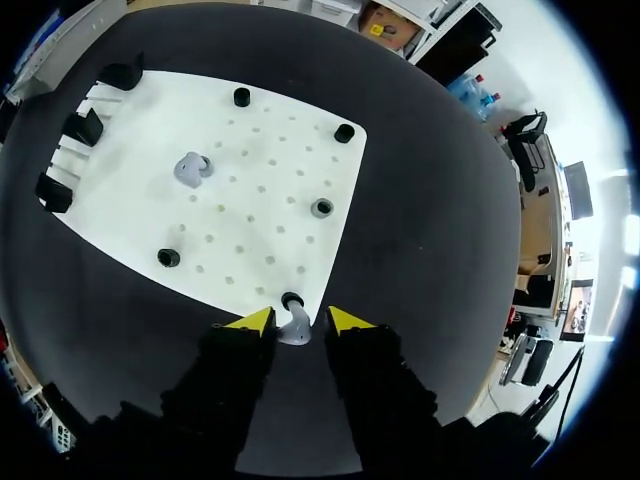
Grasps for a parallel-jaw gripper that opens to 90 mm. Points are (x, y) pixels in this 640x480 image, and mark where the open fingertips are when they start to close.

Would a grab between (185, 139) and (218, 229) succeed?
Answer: Yes

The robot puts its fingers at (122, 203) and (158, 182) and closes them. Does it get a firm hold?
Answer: No

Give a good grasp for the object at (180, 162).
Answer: [[171, 178], [226, 176]]

